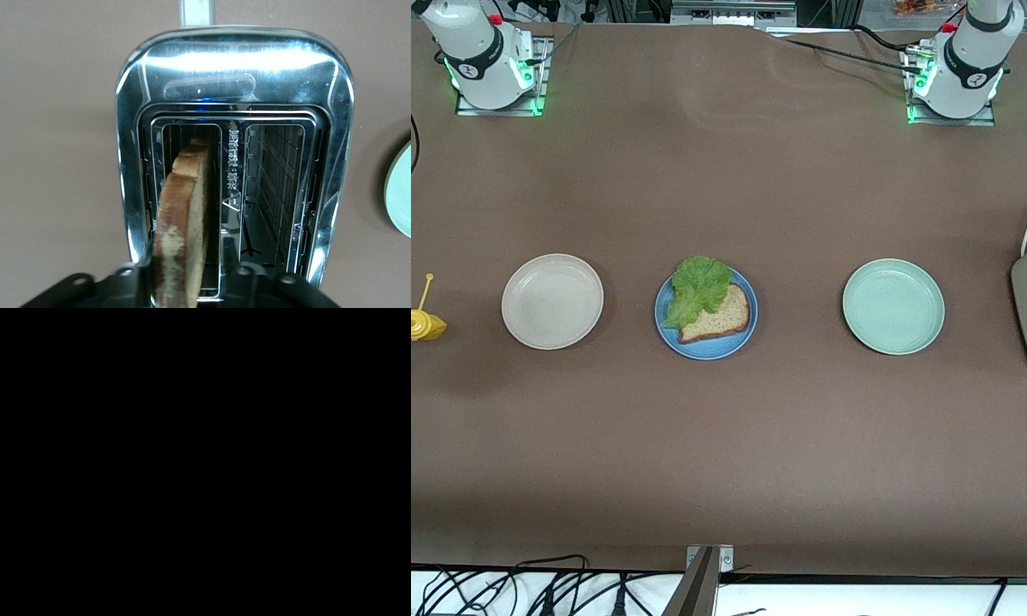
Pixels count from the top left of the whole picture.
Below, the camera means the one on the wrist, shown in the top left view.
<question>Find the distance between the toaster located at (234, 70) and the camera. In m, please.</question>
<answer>The toaster located at (234, 70) sits about 0.14 m away.</answer>
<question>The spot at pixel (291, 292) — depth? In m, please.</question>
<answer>0.10 m.</answer>
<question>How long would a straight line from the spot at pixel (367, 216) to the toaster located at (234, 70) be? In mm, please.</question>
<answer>Straight line: 363 mm.</answer>
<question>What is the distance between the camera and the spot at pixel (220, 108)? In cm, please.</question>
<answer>About 15 cm.</answer>
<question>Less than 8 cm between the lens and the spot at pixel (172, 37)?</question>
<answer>no</answer>
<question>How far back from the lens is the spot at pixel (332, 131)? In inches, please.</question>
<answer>About 6 in from the camera.</answer>
